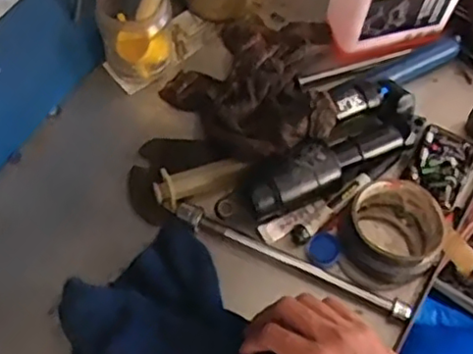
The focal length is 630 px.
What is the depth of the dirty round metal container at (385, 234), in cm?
58.6
